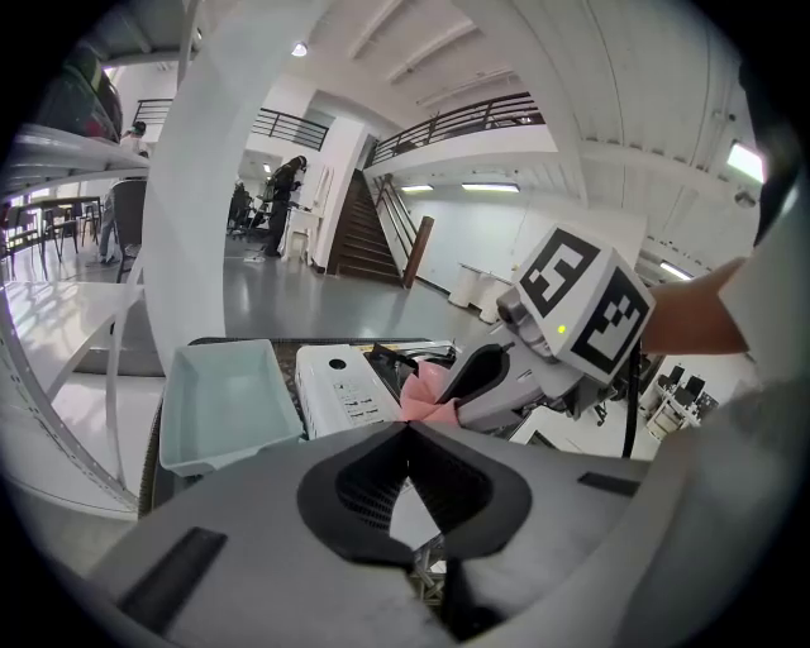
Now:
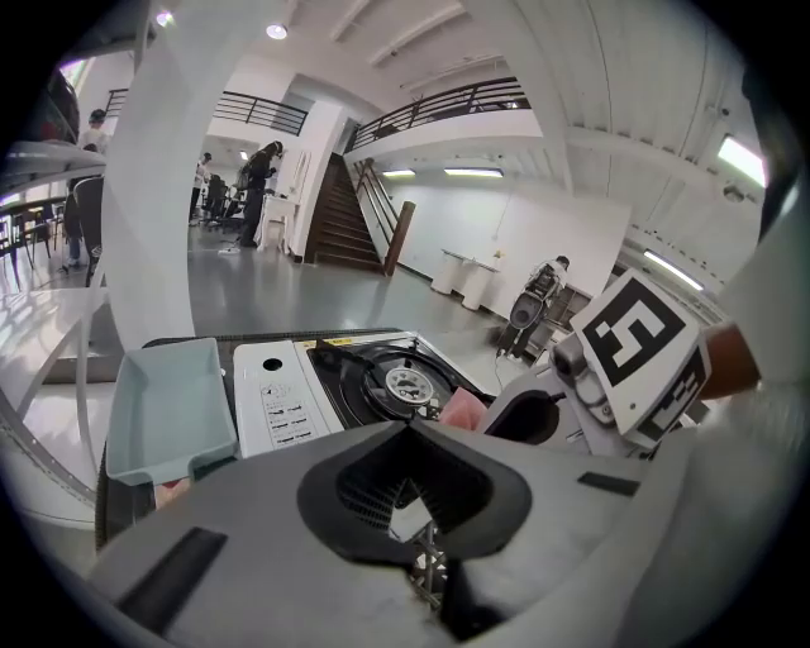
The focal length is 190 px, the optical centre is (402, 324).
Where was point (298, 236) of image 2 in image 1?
[321, 247]
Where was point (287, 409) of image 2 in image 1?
[360, 401]
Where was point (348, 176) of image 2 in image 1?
[368, 191]
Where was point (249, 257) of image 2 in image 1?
[273, 267]
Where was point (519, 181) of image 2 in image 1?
[535, 195]
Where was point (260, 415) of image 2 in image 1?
[336, 407]
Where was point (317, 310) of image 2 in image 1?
[337, 320]
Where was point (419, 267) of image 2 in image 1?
[437, 280]
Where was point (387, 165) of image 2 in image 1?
[406, 180]
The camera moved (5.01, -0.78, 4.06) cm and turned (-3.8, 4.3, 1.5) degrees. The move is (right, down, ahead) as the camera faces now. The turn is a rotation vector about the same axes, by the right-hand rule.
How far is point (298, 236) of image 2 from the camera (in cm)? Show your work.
Same point in image 1: (321, 247)
Lens distortion: too large to triangulate
Depth by eye ≈ 218.6 cm
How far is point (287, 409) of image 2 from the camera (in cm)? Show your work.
Same point in image 1: (360, 401)
Lens distortion: too large to triangulate
Depth by eye ≈ 15.5 cm
